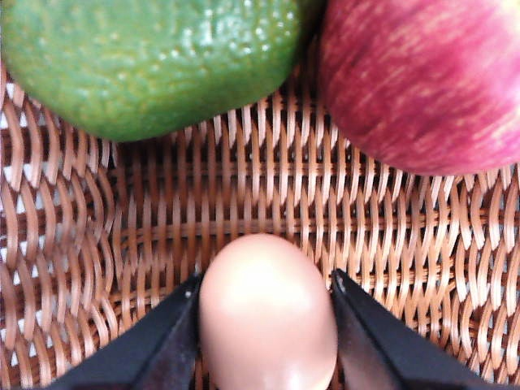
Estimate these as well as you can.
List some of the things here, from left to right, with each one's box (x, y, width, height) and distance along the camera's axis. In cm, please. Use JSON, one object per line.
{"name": "green avocado", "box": [0, 0, 324, 141], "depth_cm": 7.9}
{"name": "brown wicker basket", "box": [0, 59, 520, 329], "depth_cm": 12.5}
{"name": "red apple", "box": [319, 0, 201, 175], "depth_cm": 7.1}

